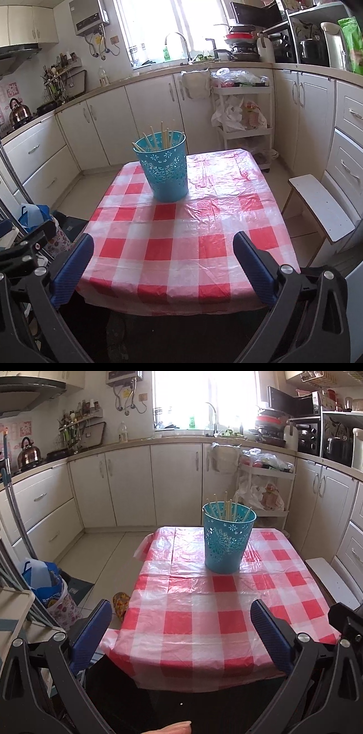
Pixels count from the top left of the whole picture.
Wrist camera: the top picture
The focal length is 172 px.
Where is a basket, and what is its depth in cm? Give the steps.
Location: (166, 173)
Edges: (144, 172), (186, 163)
Span in the image = √((186 − 144)² + (172 − 163)²) = 43 px
Physical span ≈ 10.5 cm
Distance from the camera = focal length × physical span / span in the image = 172 × 10.5 / 43 = 42.0 cm
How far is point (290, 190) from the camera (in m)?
0.90
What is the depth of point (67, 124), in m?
1.35
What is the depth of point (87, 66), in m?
1.42
